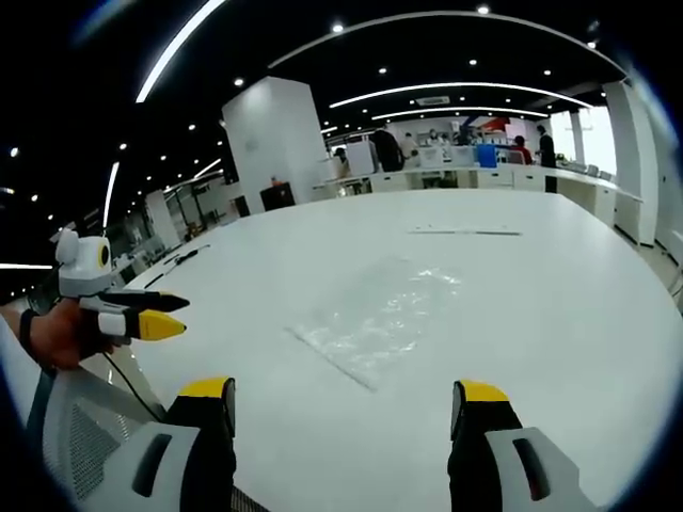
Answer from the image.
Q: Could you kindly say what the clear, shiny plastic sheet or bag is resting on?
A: On the white table.
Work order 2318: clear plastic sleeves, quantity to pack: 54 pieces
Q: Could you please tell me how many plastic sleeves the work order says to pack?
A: 54 pieces
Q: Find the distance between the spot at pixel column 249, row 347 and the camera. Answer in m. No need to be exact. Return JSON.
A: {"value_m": 0.3}
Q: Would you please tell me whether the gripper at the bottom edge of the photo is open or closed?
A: It is open.
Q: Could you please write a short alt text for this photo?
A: A wide-angle view of a bright office workspace with people in the background, seen from a gripper above a work surface.
